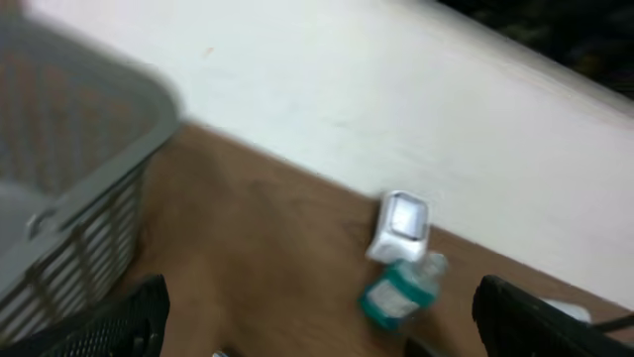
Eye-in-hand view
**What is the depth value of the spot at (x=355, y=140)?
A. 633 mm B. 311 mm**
A

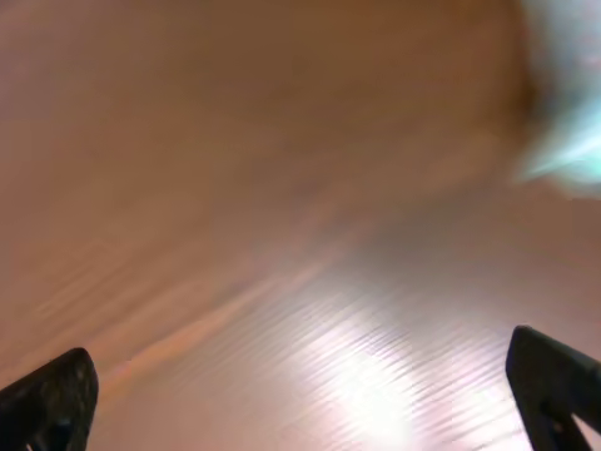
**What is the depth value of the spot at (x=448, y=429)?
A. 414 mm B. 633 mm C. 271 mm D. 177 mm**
C

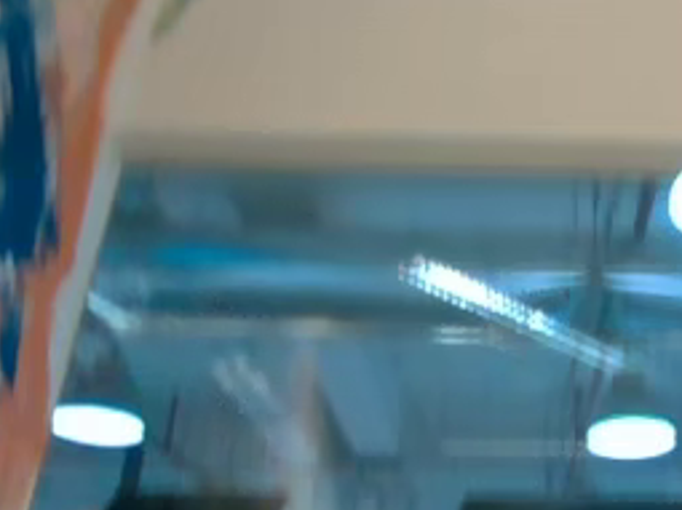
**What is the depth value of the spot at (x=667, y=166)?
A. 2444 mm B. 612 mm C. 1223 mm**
C

